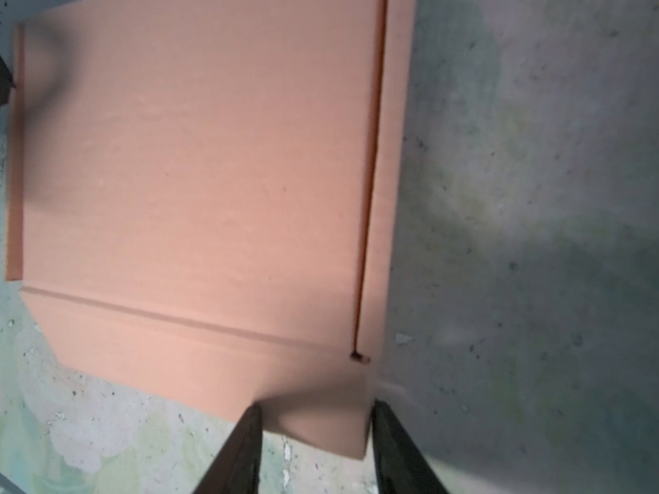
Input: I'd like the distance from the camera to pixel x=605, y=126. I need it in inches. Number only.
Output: 3.6
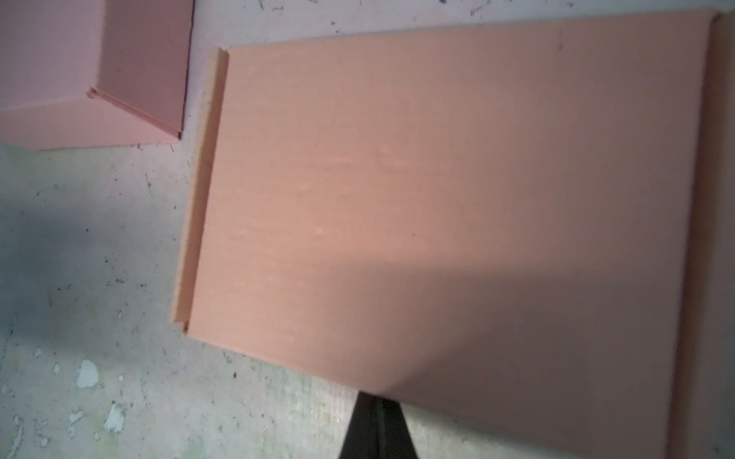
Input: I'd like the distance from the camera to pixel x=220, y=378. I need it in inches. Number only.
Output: 5.6
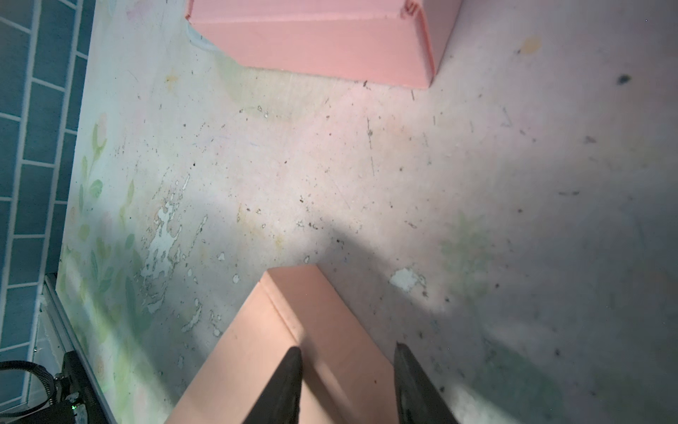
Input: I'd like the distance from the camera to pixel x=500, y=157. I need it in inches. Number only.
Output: 4.0
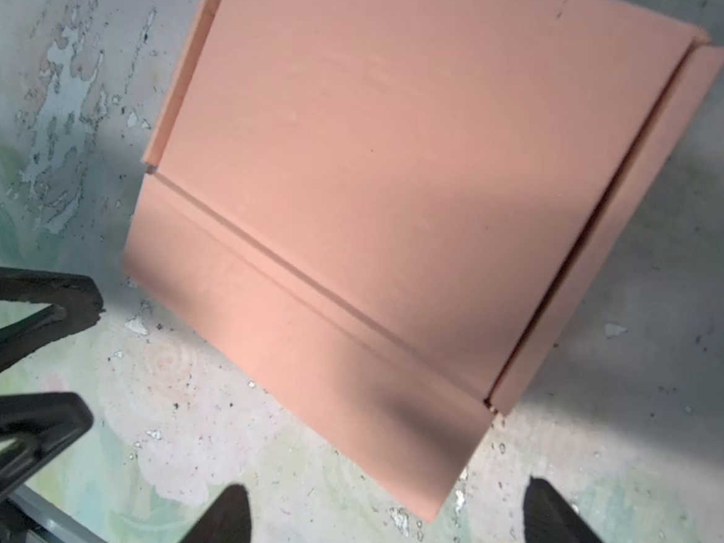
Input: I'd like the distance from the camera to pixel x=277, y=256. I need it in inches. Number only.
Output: 5.6
